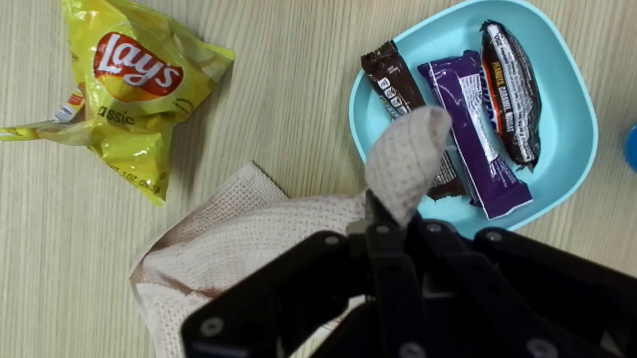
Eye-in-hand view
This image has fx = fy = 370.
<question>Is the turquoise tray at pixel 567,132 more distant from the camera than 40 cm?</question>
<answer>No</answer>
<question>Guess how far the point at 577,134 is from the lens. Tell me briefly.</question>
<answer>It's roughly 31.6 cm from the lens.</answer>
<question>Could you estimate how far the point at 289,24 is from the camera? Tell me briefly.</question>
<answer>The point at 289,24 sits about 32.1 cm away.</answer>
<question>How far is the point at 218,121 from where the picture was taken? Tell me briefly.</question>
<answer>33.0 cm.</answer>
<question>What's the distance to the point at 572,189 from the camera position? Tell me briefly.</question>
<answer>It's roughly 30.7 cm from the lens.</answer>
